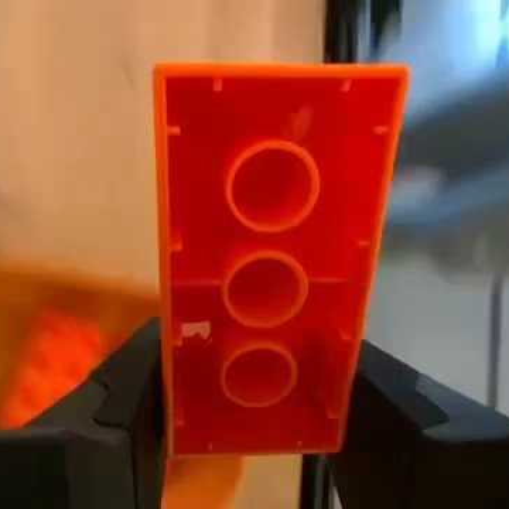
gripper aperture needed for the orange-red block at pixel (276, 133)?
3.4 cm
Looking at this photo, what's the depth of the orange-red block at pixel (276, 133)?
It's 6.7 cm away.
